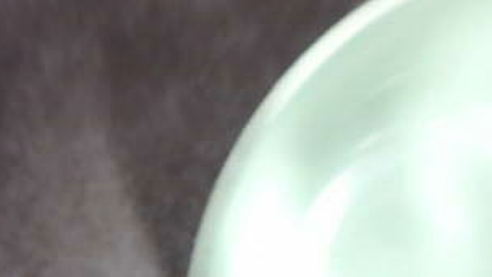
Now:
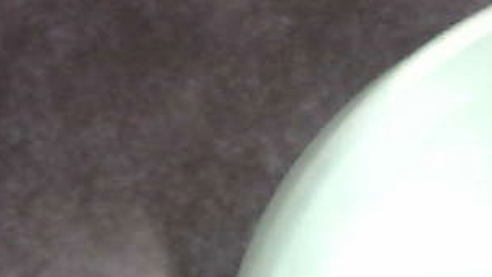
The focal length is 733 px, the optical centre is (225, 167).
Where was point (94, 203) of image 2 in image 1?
[87, 206]
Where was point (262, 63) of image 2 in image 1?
[234, 72]
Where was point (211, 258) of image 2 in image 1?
hidden
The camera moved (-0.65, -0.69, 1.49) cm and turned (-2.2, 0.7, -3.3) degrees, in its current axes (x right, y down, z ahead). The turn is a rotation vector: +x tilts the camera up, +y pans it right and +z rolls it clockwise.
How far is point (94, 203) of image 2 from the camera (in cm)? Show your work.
Same point in image 1: (87, 206)
Lens distortion: small
Corrected for the turn = (87, 206) rotated by (2.2, -0.7, 3.3) degrees = (77, 170)
Shift in y = 170 - 203 = -33 px
Pixels from centre = 170 - 167 = 3 px
Depth = (focal length × move down - pixels from centre × move ahead) / shift = (733 × (-0.69) - 3 × 1.49) / (-33) = (-505.77 - 4.47) / (-33) = -510.24 / (-33) = 15.5 cm
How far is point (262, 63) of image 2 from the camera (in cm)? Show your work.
Same point in image 1: (234, 72)
Lens distortion: small
Corrected for the turn = (234, 72) rotated by (2.2, -0.7, 3.3) degrees = (231, 44)
Shift in x = 231 - 262 = -31 px
Pixels from centre = 231 - 225 = 6 px
Depth = (focal length × move right - pixels from centre × move ahead) / shift = (733 × (-0.65) - 6 × 1.49) / (-31) = (-476.45 - 8.94) / (-31) = -485.39 / (-31) = 15.7 cm
